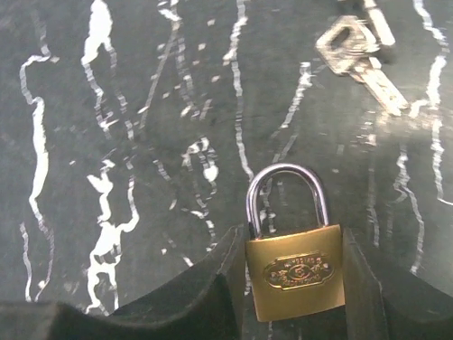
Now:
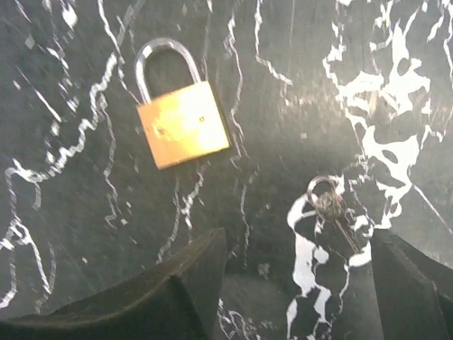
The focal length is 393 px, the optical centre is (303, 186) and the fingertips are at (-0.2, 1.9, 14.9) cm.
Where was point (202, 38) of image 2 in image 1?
[366, 181]
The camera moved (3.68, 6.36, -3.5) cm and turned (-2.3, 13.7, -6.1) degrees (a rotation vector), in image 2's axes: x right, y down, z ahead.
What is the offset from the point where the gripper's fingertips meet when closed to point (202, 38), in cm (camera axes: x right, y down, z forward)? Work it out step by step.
In image 1: (366, 181)
Lens distortion: small
With the camera's turn undone = (366, 181) rotated by (2.3, -13.7, 6.1) degrees = (273, 167)
Disparity in y = 167 - 38 = 129 px
Pixels from centre = 167 - 186 = -19 px
Depth = (focal length * move down - pixels from centre * move ahead) / disparity = (393 * 6.36 - (-19) * (-3.5)) / 129 = (2499.48 - 66.5) / 129 = 2432.98 / 129 = 18.9 cm
Right of the camera = (x - centre x) * depth / focal length = (202 - 303) * 18.9 / 393 = -4.9 cm
Down from the camera = (y - centre y) * depth / focal length = (38 - 186) * 18.9 / 393 = -7.1 cm
From the fingertips = (right, down, depth) - fingertips = (-4.9, -7.1, 18.9) - (-0.2, 1.9, 14.9) = (-4.7, -9.0, 4.0) cm
Between the fingers? no
